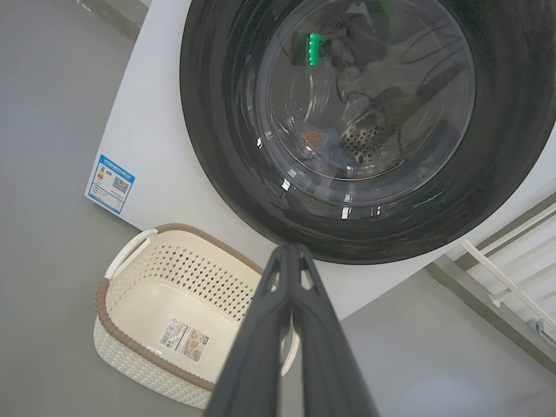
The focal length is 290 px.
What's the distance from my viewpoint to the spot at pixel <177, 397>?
40.1 cm
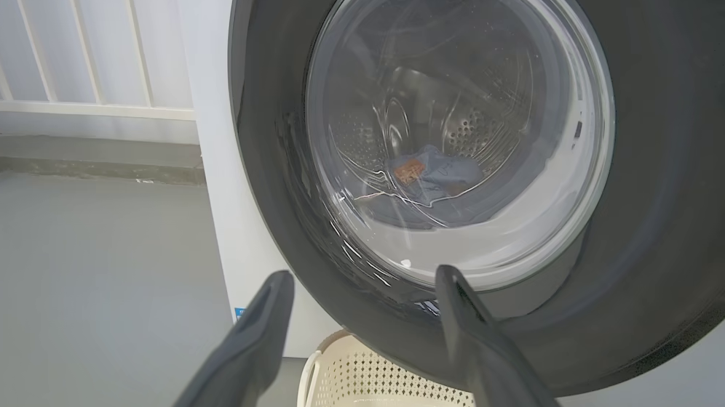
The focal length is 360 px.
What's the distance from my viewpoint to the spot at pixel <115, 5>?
100.8 cm
